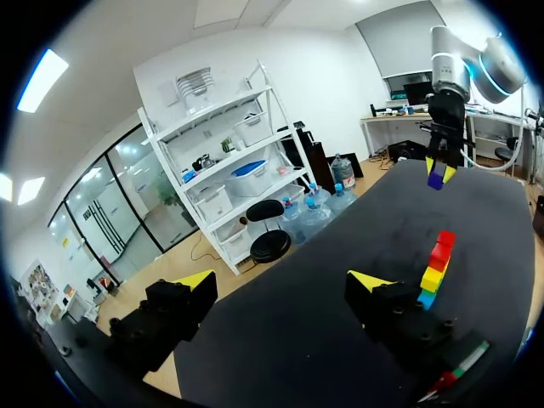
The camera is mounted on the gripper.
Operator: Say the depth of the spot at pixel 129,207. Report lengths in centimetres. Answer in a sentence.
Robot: The camera is separated from the spot at pixel 129,207 by 239.3 cm.
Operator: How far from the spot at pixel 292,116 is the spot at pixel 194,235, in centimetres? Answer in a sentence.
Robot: Going straight from the spot at pixel 194,235 to the spot at pixel 292,116 covers 257.8 cm.
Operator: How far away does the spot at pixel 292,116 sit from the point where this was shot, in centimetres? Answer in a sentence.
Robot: The spot at pixel 292,116 sits 203.7 cm from the camera.
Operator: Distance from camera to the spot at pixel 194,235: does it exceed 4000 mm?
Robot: no
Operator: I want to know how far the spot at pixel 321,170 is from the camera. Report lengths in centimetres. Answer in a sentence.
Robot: The range from the camera to the spot at pixel 321,170 is 202.0 cm.
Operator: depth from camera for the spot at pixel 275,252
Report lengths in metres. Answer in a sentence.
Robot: The depth of the spot at pixel 275,252 is 1.191 m.
